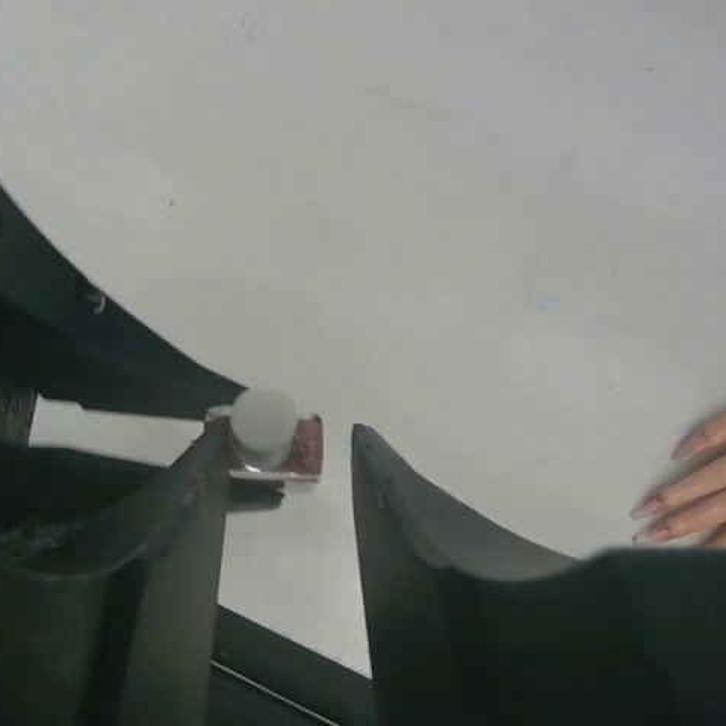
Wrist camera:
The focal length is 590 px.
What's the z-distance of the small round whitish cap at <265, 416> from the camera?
Roughly 14.0 cm.
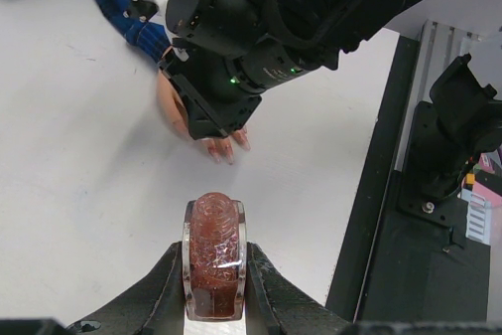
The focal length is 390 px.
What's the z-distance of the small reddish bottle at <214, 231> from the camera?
Roughly 12.8 cm.
